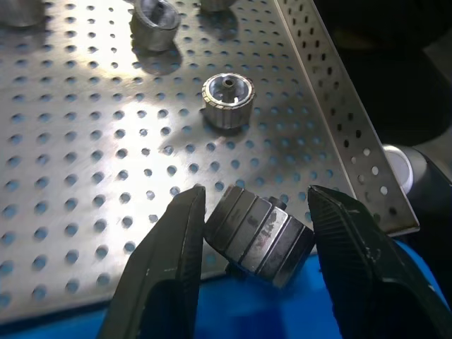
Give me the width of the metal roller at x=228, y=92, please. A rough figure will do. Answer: approximately 34 mm
